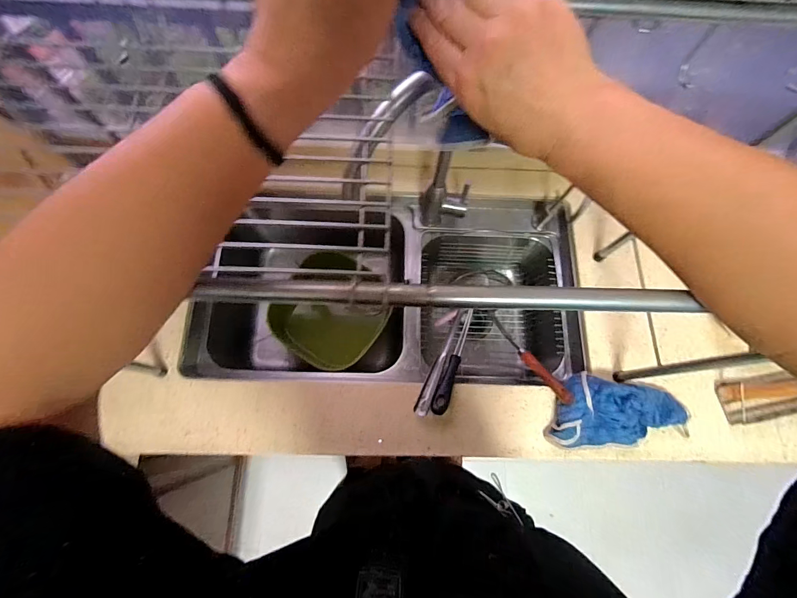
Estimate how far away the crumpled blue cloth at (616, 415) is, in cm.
63.9
